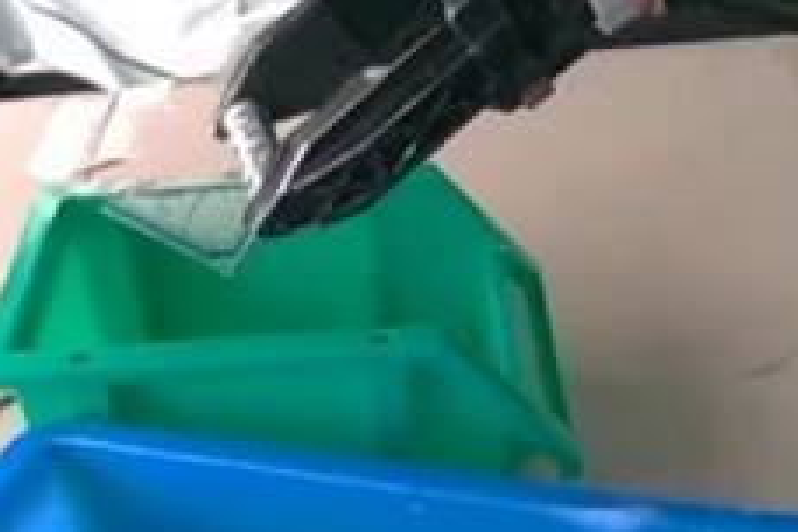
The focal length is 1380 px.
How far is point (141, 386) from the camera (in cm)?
35.7
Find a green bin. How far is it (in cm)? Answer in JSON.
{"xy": [383, 334], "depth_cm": 35.2}
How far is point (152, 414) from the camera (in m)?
0.36
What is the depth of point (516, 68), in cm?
32.3
